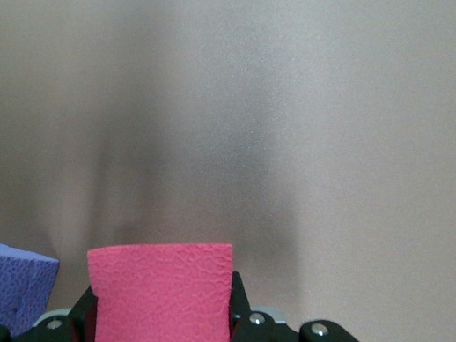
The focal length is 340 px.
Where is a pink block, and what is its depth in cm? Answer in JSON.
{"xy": [164, 294], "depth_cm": 13.2}
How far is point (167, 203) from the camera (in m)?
0.199
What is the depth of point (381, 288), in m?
0.174
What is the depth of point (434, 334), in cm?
16.6
